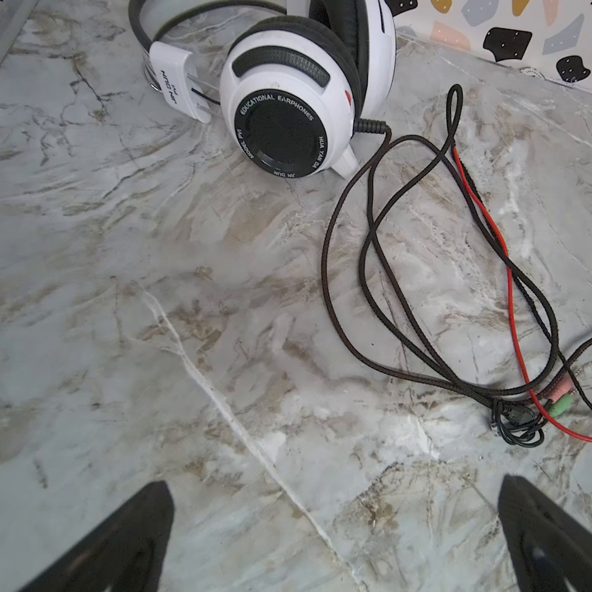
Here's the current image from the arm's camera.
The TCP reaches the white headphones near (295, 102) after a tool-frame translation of 24 mm left, 104 mm up and 184 mm forward.
